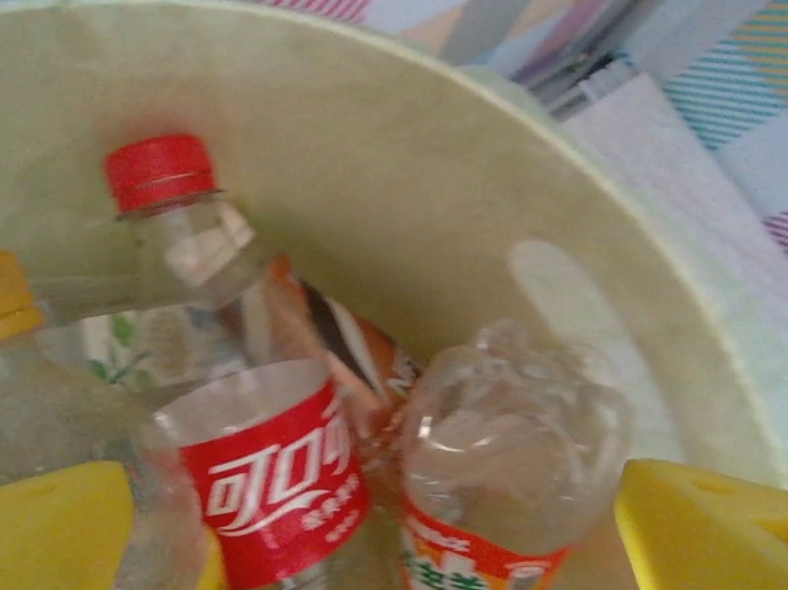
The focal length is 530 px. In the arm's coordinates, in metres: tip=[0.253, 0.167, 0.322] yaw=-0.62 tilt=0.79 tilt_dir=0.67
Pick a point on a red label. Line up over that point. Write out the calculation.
Red label: pixel (269, 484)
Where the gripper would land: (312, 473)
Gap right in the image: about -0.012 m
Gap up in the image: about -0.002 m
Image right, in the arm's axes = (cos(yaw), sin(yaw)) = (cos(-0.62), sin(-0.62)) = (0.814, -0.581)
Image up, in the arm's axes = (-sin(yaw), cos(yaw)) = (0.581, 0.814)
Move = gap right * image right + gap up * image up = -0.012 * (0.814, -0.581) + (-0.002) * (0.581, 0.814) = (-0.011, 0.005) m
Target = tip + move = (0.253, 0.167) + (-0.011, 0.005) = (0.242, 0.172) m
Length of the move = sqrt((-0.011)^2 + 0.005^2) = 0.012 m
Lined up to begin with (within 0.02 m)? 0.012 < 0.02, so yes
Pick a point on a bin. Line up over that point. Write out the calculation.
Bin: pixel (483, 180)
Where the gripper would land: (312, 473)
Gap right in the image: about 0.044 m
Gap up in the image: about 0.083 m
Image right, in the arm's axes = (cos(yaw), sin(yaw)) = (cos(-0.62), sin(-0.62)) = (0.814, -0.581)
Image up, in the arm's axes = (-sin(yaw), cos(yaw)) = (0.581, 0.814)
Move = gap right * image right + gap up * image up = 0.044 * (0.814, -0.581) + 0.083 * (0.581, 0.814) = (0.084, 0.042) m
Target = tip + move = (0.253, 0.167) + (0.084, 0.042) = (0.337, 0.209) m
Length of the move = sqrt(0.084^2 + 0.042^2) = 0.094 m
Lined up to begin with (within 0.02 m)? 0.094 >= 0.02, so no
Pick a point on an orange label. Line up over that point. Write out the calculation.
Orange label: pixel (499, 565)
Where the gripper would land: (312, 473)
Gap right in the image: about 0.052 m
Gap up in the image: about -0.025 m
Image right, in the arm's axes = (cos(yaw), sin(yaw)) = (cos(-0.62), sin(-0.62)) = (0.814, -0.581)
Image up, in the arm's axes = (-sin(yaw), cos(yaw)) = (0.581, 0.814)
Move = gap right * image right + gap up * image up = 0.052 * (0.814, -0.581) + (-0.025) * (0.581, 0.814) = (0.028, -0.051) m
Target = tip + move = (0.253, 0.167) + (0.028, -0.051) = (0.281, 0.116) m
Length of the move = sqrt(0.028^2 + (-0.051)^2) = 0.058 m
Lined up to begin with (within 0.02 m)? 0.058 >= 0.02, so no
